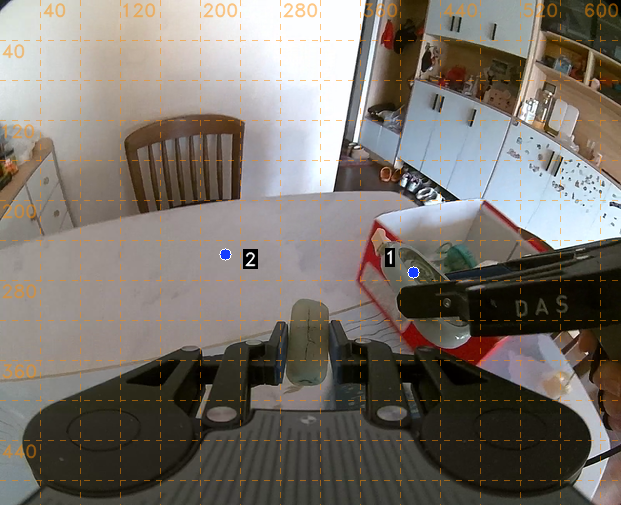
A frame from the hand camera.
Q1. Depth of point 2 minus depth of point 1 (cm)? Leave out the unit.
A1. 25.2

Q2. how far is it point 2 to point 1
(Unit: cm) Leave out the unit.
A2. 31.8

